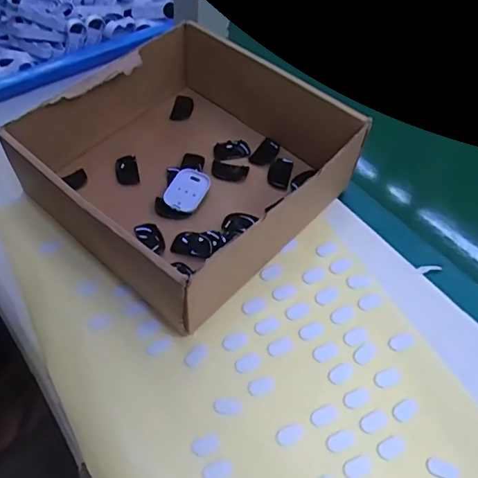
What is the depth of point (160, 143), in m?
0.369
